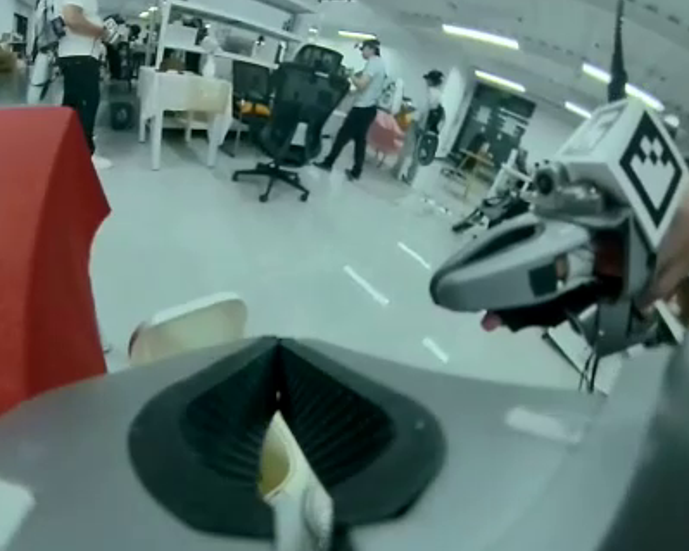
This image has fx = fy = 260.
1. Depth-wise, which is further back, the point at [475, 244] or the point at [422, 213]?
The point at [422, 213].
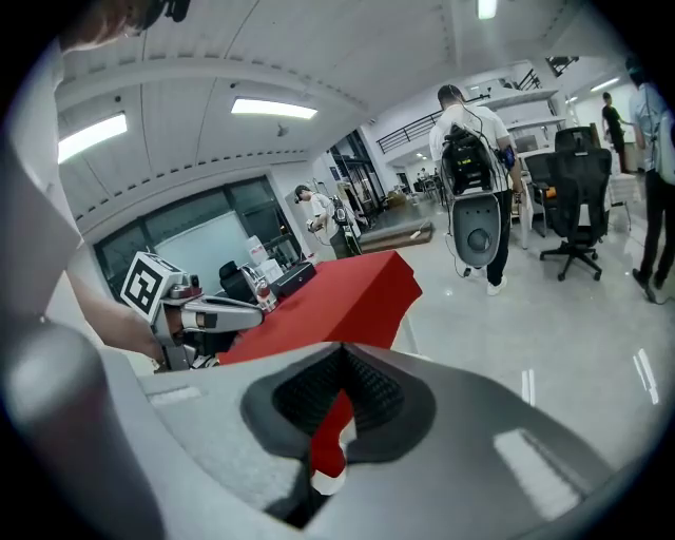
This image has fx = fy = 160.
2. Depth-wise, which is further back, the point at [237, 199] or the point at [466, 232]?
The point at [237, 199].
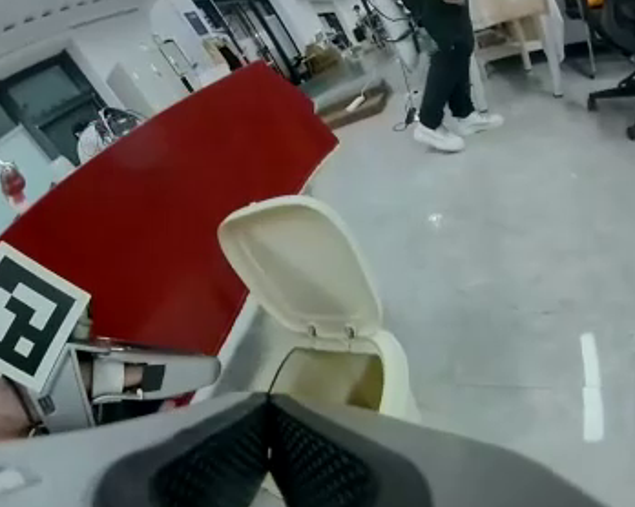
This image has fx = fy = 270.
3. Depth-wise, which is further back, the point at [141, 380] or the point at [305, 159]?
The point at [305, 159].
